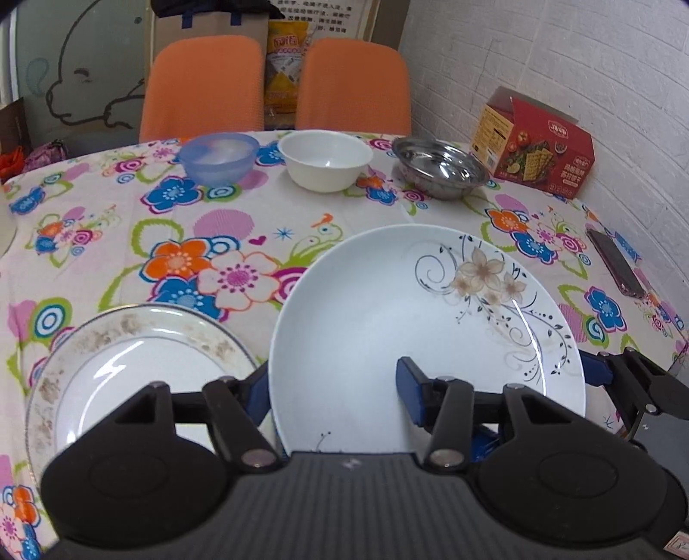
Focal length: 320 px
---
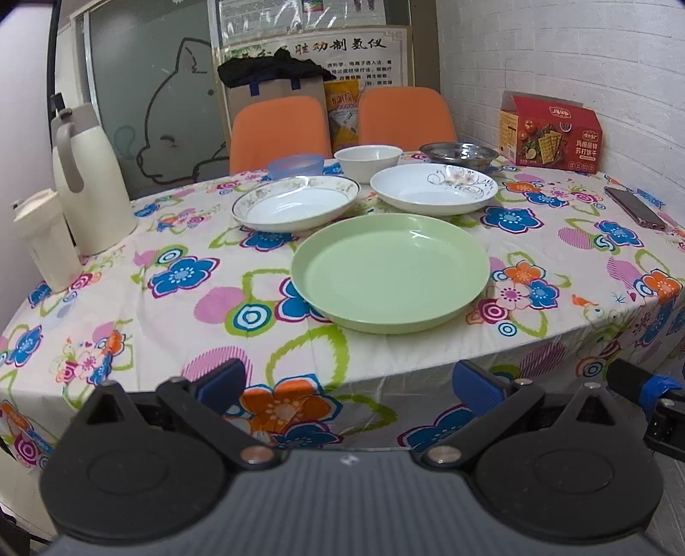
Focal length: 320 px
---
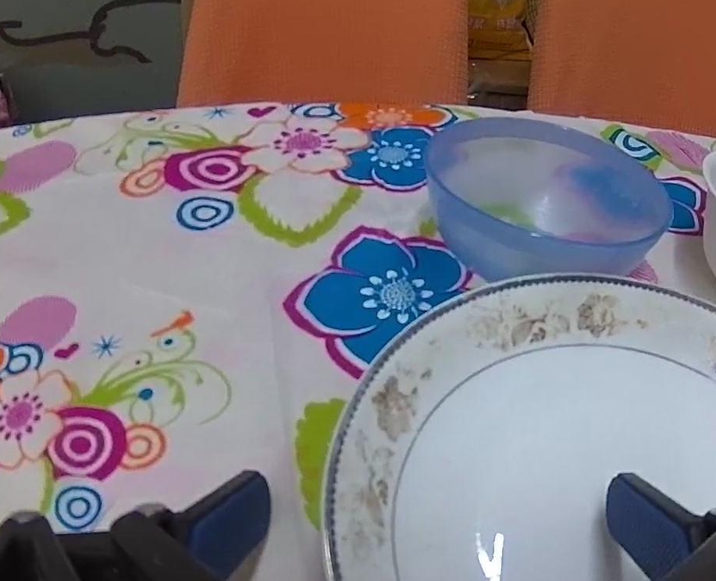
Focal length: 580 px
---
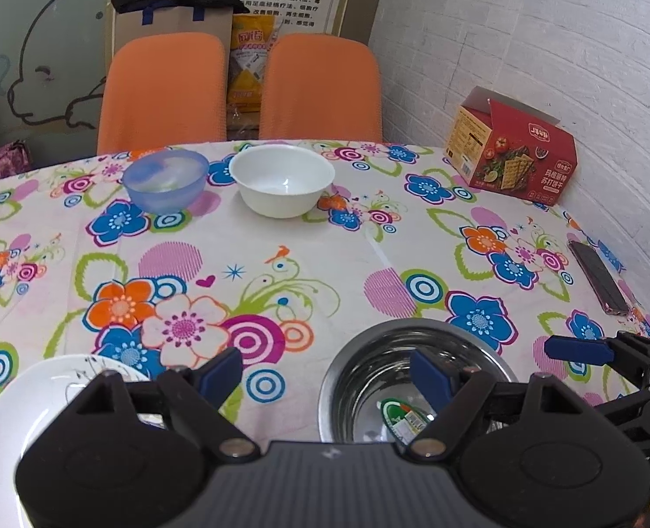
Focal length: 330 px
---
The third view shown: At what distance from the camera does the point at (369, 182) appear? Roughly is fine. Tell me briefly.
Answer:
Roughly 11 in from the viewpoint.
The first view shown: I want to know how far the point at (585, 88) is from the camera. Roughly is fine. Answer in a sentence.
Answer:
The camera is 18 in from the point at (585, 88).
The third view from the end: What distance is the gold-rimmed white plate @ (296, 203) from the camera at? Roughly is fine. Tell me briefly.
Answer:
18 in or so.
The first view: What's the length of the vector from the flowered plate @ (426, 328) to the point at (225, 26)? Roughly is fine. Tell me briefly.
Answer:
Estimated: 47 in.
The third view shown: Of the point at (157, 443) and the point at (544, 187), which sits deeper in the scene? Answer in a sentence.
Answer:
My answer is the point at (544, 187).
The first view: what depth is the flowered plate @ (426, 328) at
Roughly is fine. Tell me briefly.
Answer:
Looks like 7 in.
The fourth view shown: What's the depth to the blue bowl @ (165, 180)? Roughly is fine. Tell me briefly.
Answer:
About 14 in from the camera.
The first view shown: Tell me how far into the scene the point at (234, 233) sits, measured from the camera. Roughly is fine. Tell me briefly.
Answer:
12 in from the camera.
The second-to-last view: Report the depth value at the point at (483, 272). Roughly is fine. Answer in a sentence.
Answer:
It's 8 in away.
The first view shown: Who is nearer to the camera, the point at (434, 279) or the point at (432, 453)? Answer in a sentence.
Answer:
The closer one is the point at (432, 453).
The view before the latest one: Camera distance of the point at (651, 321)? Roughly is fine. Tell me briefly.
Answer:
Approximately 7 in.
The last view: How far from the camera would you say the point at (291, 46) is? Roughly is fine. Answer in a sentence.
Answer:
I'd say 30 in.
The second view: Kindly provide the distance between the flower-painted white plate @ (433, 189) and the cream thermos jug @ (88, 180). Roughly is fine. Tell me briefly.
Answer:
About 22 in apart.
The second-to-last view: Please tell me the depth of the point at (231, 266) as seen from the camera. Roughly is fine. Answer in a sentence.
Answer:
I'd say 9 in.
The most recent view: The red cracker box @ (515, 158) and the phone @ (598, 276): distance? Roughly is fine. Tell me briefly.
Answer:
Looks like 10 in.
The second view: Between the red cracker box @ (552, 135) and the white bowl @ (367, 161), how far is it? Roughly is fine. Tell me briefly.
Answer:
roughly 17 in
